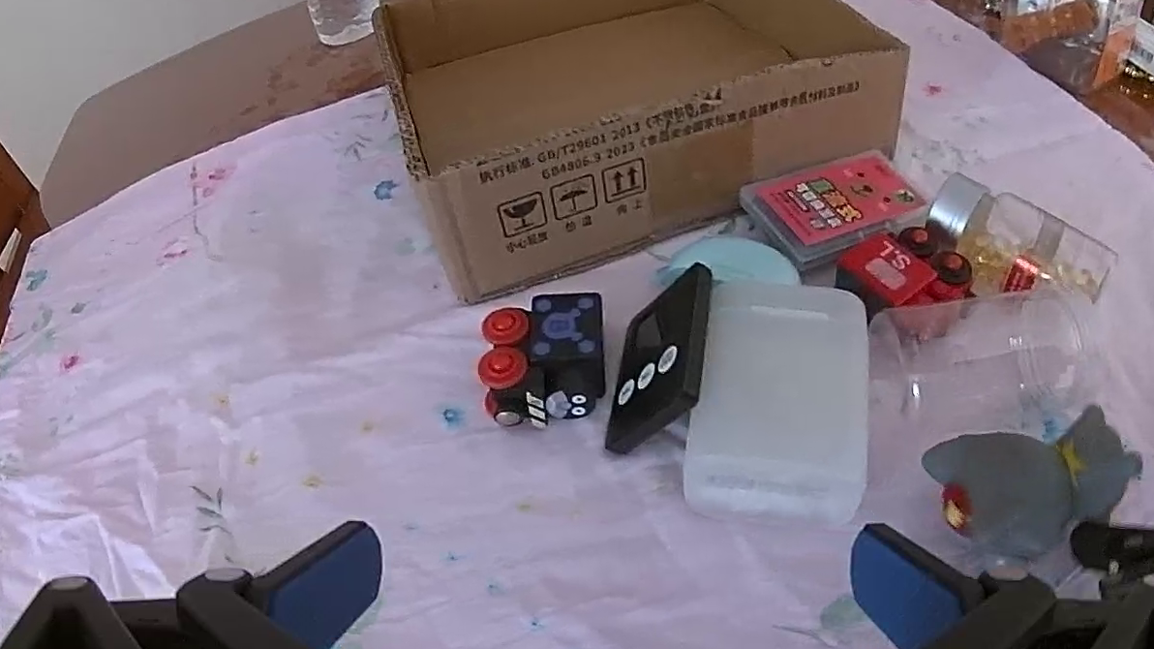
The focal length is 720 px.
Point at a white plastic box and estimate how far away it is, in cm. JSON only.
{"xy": [778, 422], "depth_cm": 24.0}
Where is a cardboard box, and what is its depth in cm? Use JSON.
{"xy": [526, 111], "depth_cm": 42.3}
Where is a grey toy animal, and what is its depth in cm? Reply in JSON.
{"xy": [1015, 496], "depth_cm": 20.9}
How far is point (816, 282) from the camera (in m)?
0.33
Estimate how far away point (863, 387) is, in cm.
25.0
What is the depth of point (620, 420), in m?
0.28
